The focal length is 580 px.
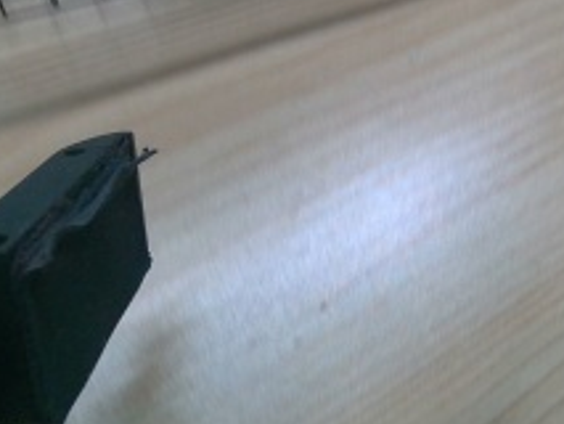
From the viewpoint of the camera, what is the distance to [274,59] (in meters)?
0.167

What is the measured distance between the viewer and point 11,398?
0.075 m

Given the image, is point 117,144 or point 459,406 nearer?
point 117,144

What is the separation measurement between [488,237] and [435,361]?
1.44 inches

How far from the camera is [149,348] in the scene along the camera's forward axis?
0.410 ft

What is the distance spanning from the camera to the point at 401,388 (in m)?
0.125

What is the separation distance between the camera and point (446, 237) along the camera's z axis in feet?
0.471

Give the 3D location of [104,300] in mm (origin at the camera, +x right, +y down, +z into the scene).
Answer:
(-26, 13, 89)

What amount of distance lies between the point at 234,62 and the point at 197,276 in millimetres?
66

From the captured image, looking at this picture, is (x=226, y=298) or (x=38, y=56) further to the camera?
(x=38, y=56)

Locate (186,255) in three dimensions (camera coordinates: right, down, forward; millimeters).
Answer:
(-22, 10, 135)

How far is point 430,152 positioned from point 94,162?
0.097 m

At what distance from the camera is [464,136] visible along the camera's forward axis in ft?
0.525

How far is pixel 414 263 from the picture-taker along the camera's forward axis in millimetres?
139

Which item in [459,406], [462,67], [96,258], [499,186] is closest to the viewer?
[96,258]

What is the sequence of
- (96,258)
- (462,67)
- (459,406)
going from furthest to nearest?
(462,67) → (459,406) → (96,258)

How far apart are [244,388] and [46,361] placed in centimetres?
5.5

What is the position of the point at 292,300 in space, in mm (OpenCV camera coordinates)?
(3, 20, 132)

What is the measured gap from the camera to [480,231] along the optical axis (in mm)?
145

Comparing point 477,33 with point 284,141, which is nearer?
point 284,141

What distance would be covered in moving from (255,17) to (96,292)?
115 mm

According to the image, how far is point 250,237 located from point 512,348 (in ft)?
0.218

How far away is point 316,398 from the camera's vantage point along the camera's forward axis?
0.402 ft
